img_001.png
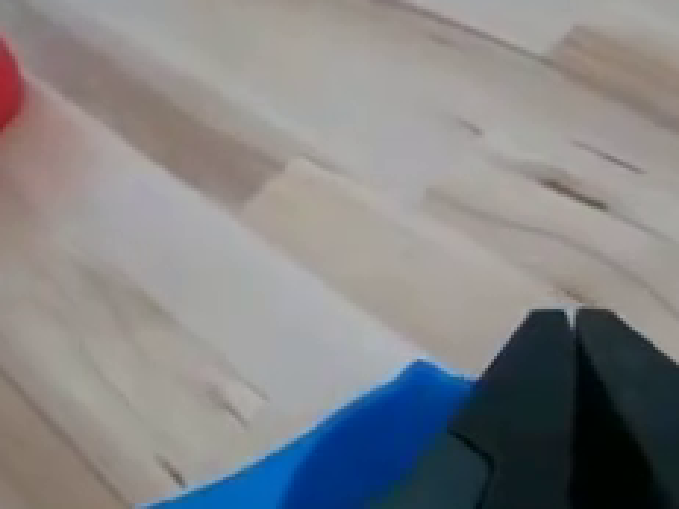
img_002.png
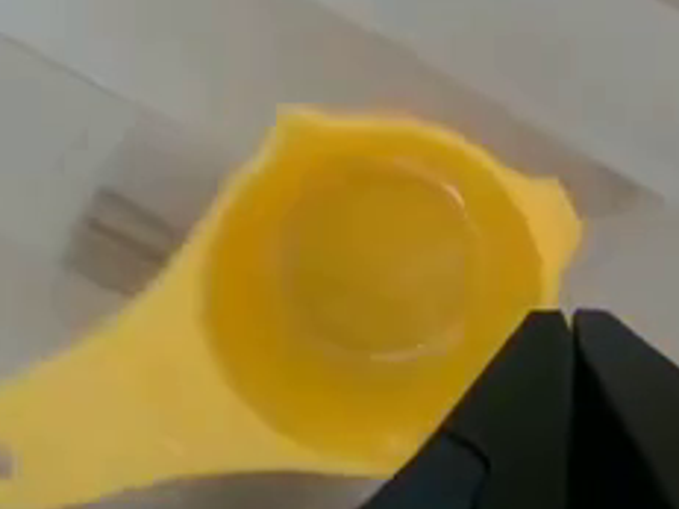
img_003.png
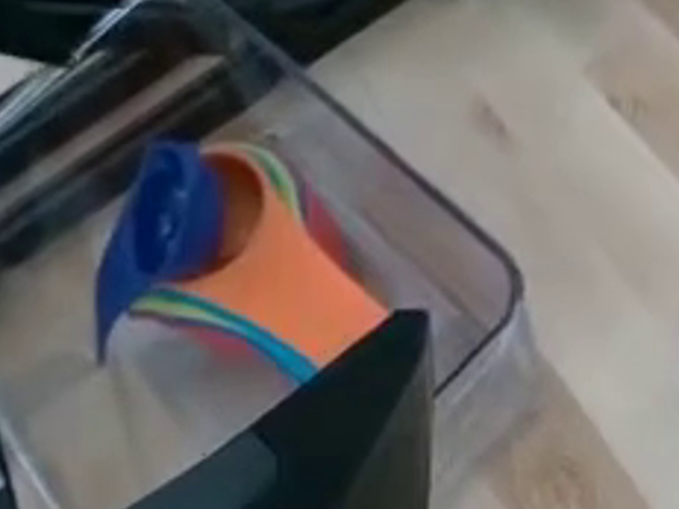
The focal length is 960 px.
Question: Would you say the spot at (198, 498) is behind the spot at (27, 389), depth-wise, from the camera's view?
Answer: no

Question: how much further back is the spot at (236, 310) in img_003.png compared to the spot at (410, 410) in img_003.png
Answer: 27.8 cm

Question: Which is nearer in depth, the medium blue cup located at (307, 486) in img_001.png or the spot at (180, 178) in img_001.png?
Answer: the medium blue cup located at (307, 486) in img_001.png

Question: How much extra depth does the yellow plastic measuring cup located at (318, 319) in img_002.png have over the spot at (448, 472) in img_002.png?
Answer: 17.2 cm

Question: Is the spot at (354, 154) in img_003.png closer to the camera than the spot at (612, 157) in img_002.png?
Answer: no

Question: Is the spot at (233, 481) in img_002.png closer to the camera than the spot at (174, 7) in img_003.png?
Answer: yes

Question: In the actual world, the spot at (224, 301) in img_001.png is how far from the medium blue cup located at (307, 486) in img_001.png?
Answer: 12.0 cm

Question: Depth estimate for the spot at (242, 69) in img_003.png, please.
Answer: 50.2 cm

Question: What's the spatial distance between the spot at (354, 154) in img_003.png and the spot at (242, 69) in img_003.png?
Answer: 8.3 cm

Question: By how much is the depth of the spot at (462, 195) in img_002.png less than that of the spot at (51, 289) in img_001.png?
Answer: 17.0 cm

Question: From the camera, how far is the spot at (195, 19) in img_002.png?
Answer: 23.6 cm

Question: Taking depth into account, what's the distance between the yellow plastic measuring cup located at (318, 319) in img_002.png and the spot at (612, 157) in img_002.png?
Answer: 8.7 cm

